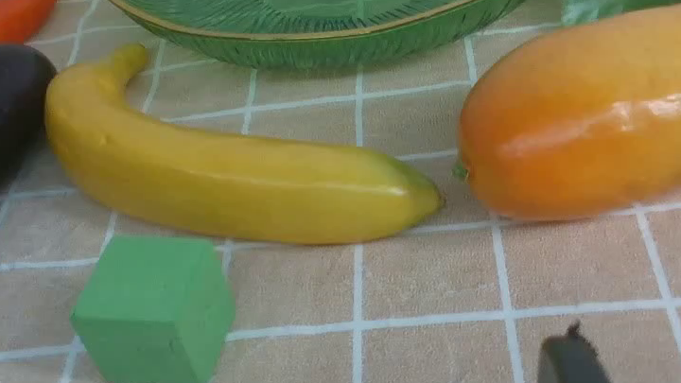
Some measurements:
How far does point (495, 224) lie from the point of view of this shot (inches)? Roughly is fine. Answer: 12
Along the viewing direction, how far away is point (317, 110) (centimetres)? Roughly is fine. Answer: 36
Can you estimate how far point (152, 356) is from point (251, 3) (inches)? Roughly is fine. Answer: 9
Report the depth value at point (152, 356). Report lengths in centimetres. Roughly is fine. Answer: 26
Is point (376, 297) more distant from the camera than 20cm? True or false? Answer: True
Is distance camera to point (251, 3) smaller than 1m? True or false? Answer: True
